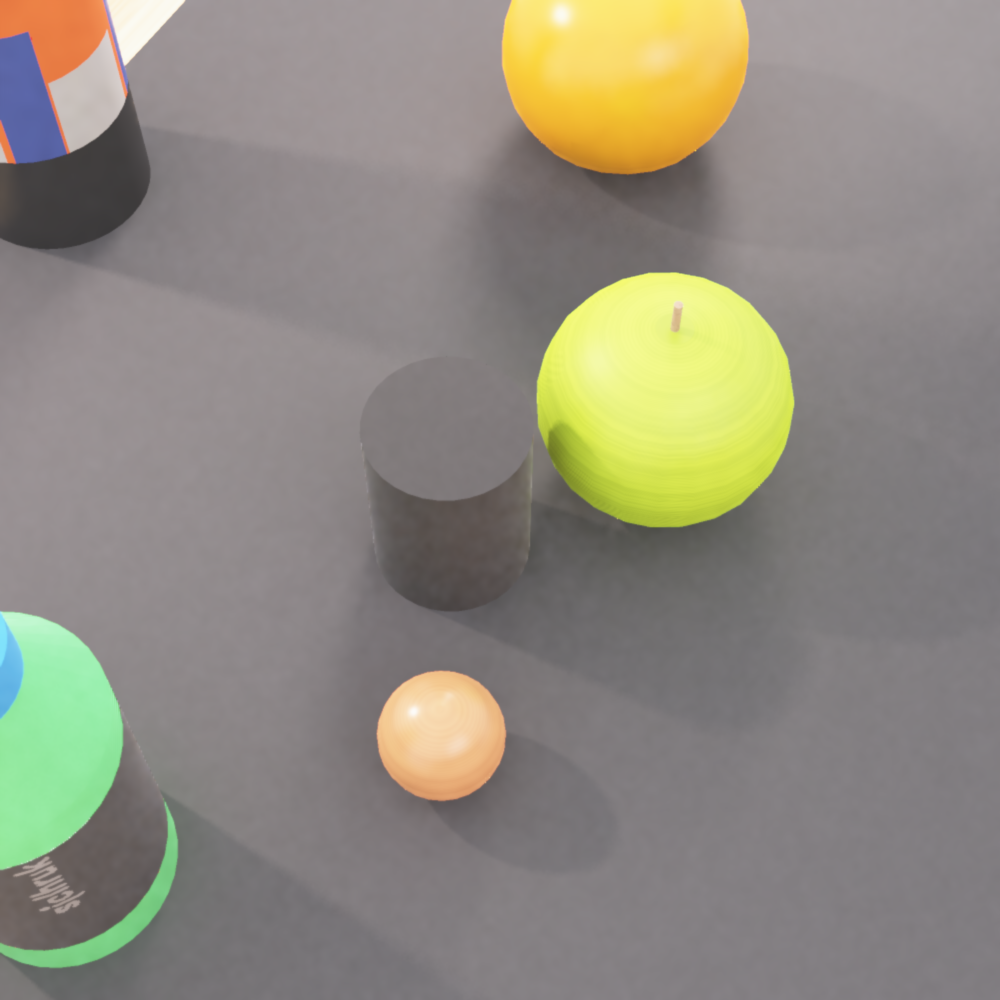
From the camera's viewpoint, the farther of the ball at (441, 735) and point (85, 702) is the ball at (441, 735).
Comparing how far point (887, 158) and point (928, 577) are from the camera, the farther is point (887, 158).
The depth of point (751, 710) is 17.4 inches.
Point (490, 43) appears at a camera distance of 22.8 inches.
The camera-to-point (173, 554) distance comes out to 18.4 inches.
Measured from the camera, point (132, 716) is 17.4 inches away.
